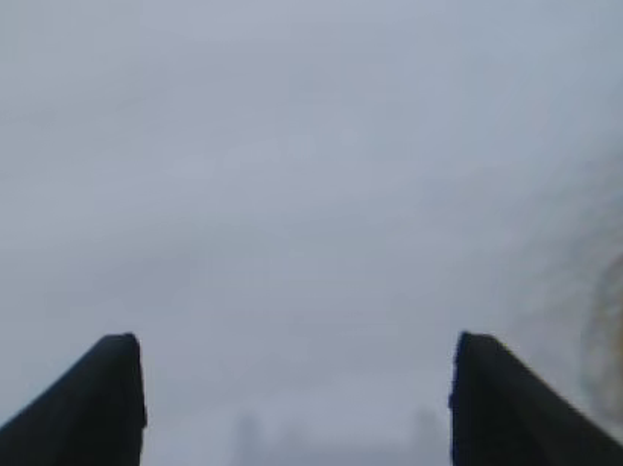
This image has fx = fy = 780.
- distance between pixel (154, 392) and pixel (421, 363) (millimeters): 100
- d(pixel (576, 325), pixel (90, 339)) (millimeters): 183
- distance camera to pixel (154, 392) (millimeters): 295
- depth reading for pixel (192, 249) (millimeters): 319
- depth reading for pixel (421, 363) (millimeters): 274
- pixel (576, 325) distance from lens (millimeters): 266
